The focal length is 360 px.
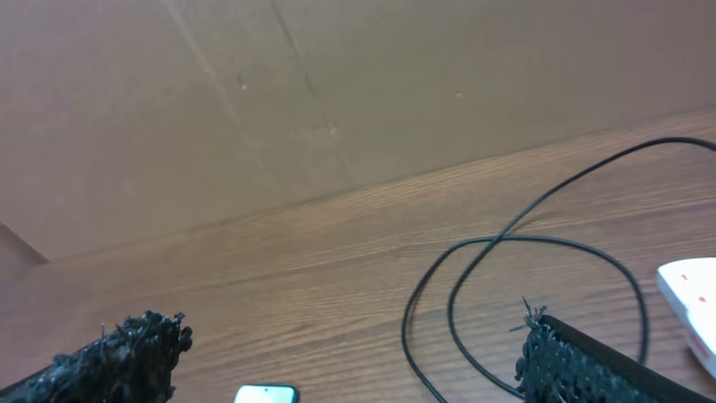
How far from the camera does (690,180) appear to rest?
1.282ft

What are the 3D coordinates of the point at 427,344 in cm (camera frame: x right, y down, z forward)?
(7.3, 14.5, 36.3)

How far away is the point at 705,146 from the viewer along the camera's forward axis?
419 millimetres

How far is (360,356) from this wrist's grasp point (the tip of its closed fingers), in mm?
315

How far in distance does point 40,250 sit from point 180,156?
1.783 feet

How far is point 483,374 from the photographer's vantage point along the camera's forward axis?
0.320 meters

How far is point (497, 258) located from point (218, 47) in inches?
18.20

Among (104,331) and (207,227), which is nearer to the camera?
(104,331)

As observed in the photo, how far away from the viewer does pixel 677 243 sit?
346mm

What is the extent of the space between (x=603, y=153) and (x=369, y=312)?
0.365 metres

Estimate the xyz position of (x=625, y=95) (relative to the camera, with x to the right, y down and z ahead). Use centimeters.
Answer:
(35.7, -13.7, 47.3)

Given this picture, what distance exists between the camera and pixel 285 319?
1.506 feet

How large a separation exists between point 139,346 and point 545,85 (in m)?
0.535

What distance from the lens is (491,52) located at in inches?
18.27

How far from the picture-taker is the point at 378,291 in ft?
1.437

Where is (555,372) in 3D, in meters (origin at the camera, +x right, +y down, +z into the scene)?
(0.046, 0.040, 0.083)

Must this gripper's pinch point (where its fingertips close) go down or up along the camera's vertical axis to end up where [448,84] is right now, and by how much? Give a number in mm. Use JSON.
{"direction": "up", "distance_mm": 193}

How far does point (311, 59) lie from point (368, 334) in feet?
1.199

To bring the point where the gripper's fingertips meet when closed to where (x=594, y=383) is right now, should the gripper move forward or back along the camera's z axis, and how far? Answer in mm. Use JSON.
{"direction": "back", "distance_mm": 25}

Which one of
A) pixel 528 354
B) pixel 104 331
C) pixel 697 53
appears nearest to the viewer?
pixel 528 354

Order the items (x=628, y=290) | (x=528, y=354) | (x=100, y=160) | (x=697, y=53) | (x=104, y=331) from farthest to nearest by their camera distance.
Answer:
1. (x=100, y=160)
2. (x=104, y=331)
3. (x=697, y=53)
4. (x=628, y=290)
5. (x=528, y=354)

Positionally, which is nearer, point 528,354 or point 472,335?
point 528,354

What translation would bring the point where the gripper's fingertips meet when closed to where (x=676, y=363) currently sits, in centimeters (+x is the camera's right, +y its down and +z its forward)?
(24.7, 9.0, 18.2)

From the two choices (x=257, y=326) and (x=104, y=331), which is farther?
(x=104, y=331)

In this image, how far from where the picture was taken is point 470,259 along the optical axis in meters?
0.423

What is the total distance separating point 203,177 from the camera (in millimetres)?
657

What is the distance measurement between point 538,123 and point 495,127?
0.195ft
